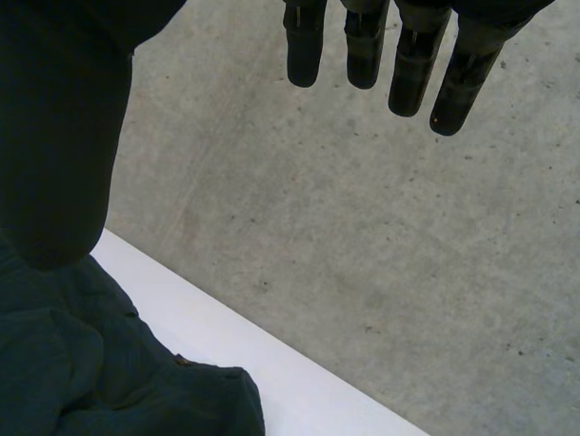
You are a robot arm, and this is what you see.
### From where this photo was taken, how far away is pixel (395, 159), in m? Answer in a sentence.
The camera sees pixel (395, 159) at a depth of 0.633 m.

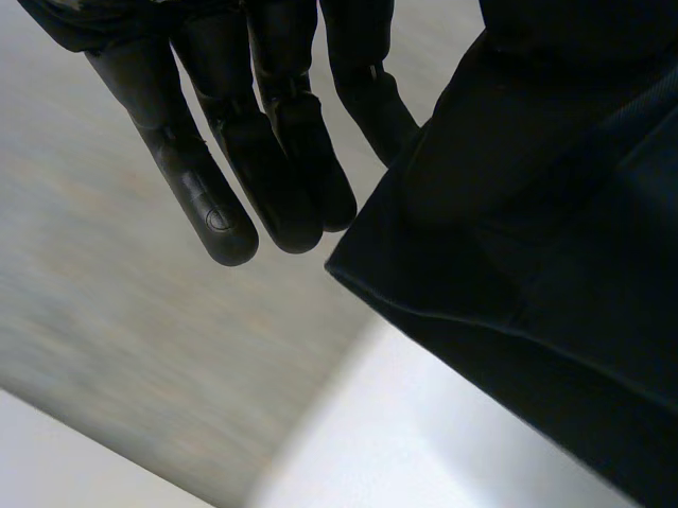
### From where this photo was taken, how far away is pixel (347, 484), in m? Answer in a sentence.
The camera sees pixel (347, 484) at a depth of 0.454 m.

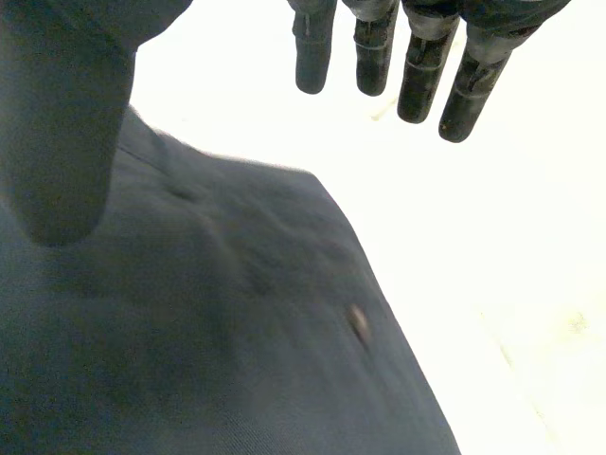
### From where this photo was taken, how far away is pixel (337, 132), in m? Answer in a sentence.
The camera sees pixel (337, 132) at a depth of 0.673 m.

